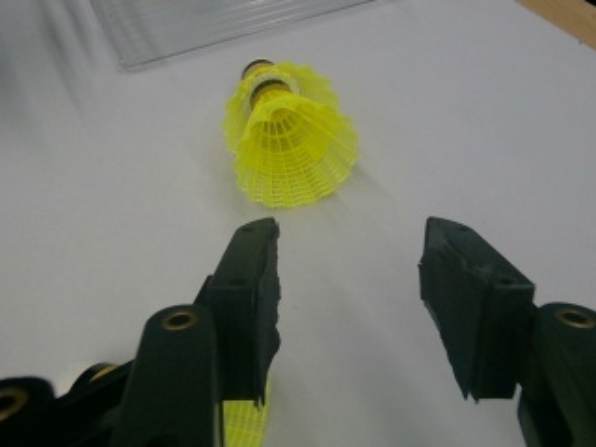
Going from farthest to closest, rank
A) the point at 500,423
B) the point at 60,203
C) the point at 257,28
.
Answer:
1. the point at 257,28
2. the point at 60,203
3. the point at 500,423

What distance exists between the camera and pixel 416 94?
279 millimetres

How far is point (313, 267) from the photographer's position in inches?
8.23

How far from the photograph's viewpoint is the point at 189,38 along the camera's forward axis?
1.022 ft

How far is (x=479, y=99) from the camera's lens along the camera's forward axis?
27.6cm

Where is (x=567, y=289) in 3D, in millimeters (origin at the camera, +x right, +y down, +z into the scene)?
(138, 34, 201)

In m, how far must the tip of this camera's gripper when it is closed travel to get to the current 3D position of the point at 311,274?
0.097

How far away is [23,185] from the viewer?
9.39 inches

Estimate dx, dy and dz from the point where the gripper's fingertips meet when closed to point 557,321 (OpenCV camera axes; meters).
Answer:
(0.029, 0.010, -0.047)

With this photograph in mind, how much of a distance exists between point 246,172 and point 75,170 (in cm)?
10.6

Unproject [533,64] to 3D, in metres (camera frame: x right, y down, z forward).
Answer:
(0.179, -0.121, 0.297)

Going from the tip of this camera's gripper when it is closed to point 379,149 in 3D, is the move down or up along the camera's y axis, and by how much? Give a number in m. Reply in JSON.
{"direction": "up", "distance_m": 0.053}

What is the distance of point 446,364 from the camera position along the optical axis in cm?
18.2

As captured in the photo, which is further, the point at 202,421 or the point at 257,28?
the point at 257,28

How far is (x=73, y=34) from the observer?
0.315 meters

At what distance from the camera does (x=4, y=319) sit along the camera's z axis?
0.197 m

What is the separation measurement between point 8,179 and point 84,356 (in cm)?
12.3

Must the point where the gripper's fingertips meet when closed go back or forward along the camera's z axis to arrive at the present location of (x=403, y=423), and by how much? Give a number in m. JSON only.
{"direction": "forward", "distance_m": 0.058}

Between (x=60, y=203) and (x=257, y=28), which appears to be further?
(x=257, y=28)

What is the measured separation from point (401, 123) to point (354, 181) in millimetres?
59

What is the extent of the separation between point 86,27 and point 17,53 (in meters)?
0.052

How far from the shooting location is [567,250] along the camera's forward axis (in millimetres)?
213

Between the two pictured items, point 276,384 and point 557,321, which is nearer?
point 557,321

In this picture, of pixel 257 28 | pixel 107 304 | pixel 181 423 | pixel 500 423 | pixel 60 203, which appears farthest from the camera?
pixel 257 28

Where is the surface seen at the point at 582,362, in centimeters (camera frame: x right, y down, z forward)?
(4.1, 2.0, 5.6)

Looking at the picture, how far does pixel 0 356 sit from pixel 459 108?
293 mm

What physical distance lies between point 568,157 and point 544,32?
0.136 meters
